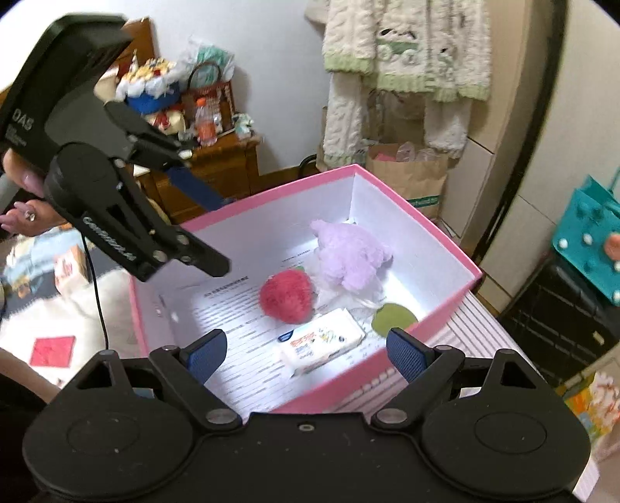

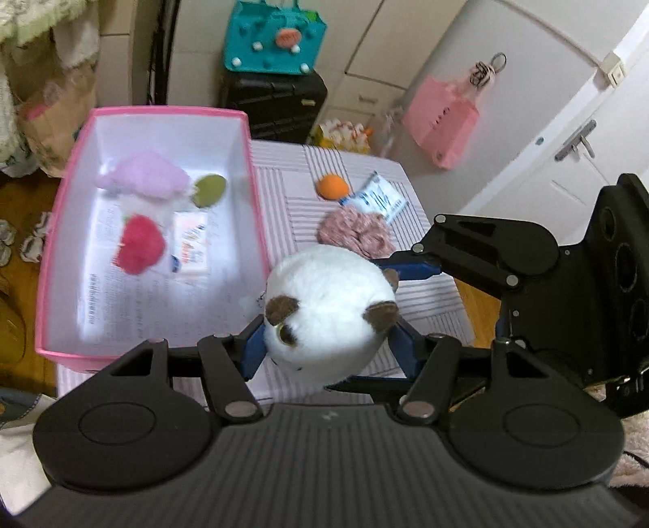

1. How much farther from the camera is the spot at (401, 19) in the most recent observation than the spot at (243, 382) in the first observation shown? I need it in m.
0.61
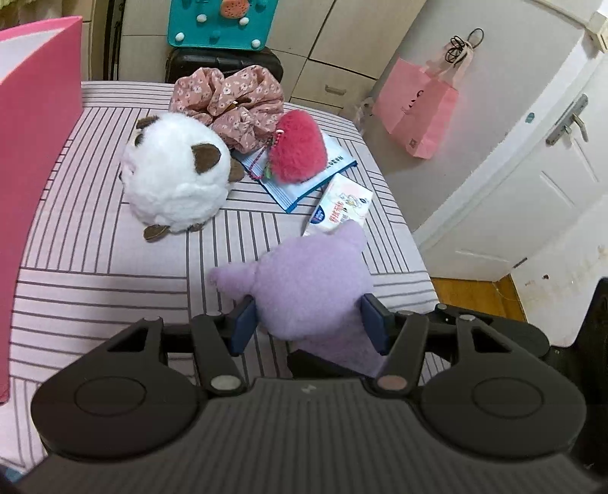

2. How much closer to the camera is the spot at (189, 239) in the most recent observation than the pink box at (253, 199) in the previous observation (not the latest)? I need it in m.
0.10
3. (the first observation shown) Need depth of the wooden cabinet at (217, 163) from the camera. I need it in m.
0.92
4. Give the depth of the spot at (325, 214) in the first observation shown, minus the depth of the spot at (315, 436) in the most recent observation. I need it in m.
0.33
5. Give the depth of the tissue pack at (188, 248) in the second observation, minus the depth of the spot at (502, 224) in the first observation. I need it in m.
-0.53
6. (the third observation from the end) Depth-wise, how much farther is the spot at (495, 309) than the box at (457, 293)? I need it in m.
0.78
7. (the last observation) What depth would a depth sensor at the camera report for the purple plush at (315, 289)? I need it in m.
0.14
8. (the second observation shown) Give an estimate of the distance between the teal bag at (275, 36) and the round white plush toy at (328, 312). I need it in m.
0.86
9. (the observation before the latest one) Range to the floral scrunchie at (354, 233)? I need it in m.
0.41
